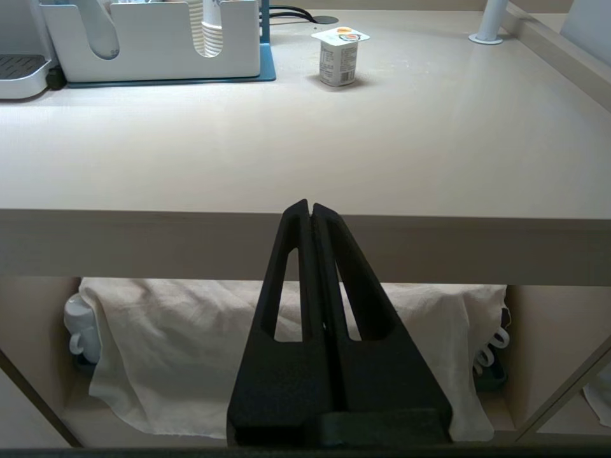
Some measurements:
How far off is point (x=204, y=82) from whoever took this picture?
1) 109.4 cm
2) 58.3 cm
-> 2) 58.3 cm
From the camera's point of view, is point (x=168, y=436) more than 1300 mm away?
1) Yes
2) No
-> 2) No
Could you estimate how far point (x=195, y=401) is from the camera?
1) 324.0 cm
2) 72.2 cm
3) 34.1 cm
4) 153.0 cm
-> 2) 72.2 cm
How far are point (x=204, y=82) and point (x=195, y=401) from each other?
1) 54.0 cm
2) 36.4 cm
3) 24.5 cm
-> 1) 54.0 cm
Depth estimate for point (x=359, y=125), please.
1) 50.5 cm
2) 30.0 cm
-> 1) 50.5 cm
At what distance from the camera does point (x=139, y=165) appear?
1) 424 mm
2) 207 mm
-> 1) 424 mm
